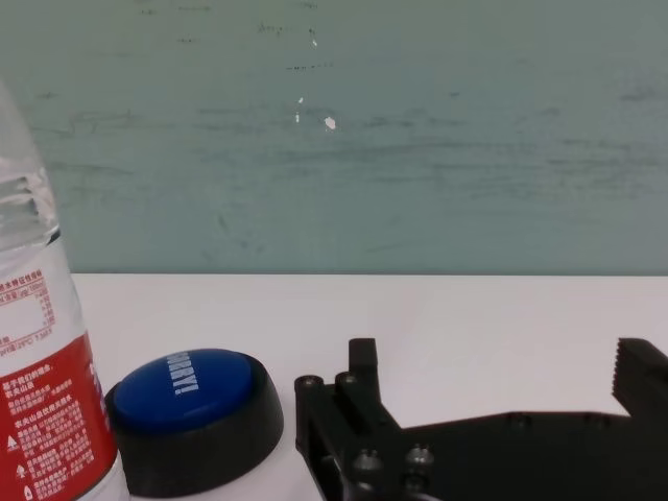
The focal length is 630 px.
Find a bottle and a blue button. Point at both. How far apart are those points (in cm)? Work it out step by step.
Bottle: at (58, 454), depth ≈ 21.5 cm
Blue button: at (186, 390), depth ≈ 28.5 cm
Offset in the image plane ≈ 2.6 cm
Depth offset = 28.5 − 21.5 = 7.0 cm
Distance = √(offset in the image plane² + depth offset²) = √(2.6² + 7.0²) = 7.5 cm
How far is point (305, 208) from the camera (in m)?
0.511
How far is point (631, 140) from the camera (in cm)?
43.1
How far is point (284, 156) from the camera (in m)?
0.500
